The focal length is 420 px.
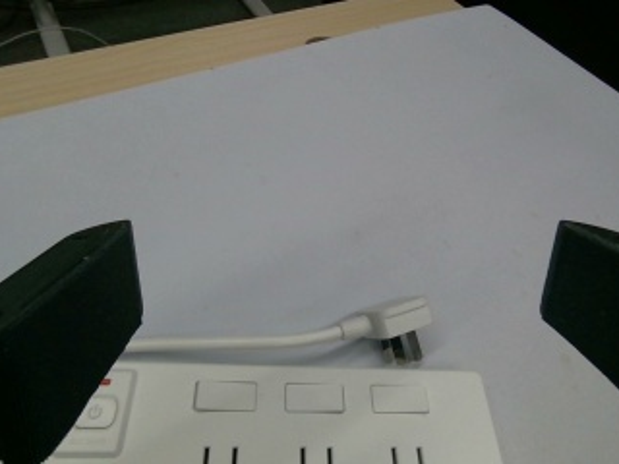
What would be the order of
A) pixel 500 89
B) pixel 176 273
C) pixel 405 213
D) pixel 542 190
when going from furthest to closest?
1. pixel 500 89
2. pixel 542 190
3. pixel 405 213
4. pixel 176 273

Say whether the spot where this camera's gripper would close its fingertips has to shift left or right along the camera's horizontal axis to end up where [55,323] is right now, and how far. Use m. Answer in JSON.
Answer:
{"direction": "left", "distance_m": 0.051}

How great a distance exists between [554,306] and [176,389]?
0.175 metres

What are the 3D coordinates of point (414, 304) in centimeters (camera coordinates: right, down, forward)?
(5.9, 4.1, 23.5)

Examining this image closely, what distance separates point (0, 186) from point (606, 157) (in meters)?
0.509

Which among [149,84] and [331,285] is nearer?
[331,285]

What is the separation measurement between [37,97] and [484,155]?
1.315ft

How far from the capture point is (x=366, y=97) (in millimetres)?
396

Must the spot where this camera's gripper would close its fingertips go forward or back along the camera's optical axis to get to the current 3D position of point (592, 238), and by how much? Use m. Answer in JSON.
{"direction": "back", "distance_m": 0.031}

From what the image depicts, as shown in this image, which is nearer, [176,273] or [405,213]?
[176,273]

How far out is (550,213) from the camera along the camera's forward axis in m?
0.338

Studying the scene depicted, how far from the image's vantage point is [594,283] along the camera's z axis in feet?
0.262

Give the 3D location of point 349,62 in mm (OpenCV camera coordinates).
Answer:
(40, -172, 426)

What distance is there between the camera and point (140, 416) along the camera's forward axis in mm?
196

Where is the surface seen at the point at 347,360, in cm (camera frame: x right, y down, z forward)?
(2.2, 7.6, 24.8)

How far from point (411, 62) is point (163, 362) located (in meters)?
0.376

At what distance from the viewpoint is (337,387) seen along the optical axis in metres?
0.213

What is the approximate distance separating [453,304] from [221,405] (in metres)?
0.161

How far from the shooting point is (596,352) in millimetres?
80

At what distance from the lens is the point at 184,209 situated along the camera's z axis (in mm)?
298

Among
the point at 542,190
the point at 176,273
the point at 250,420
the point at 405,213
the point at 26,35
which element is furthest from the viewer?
the point at 26,35

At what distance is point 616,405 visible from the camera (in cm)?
25.1

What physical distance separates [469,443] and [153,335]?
0.588ft

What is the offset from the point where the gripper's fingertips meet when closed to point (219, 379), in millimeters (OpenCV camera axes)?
(-56, 72, 99)

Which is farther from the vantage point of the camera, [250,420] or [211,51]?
[211,51]

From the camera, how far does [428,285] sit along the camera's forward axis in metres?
0.285

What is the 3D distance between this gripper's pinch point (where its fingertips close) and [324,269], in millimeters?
173
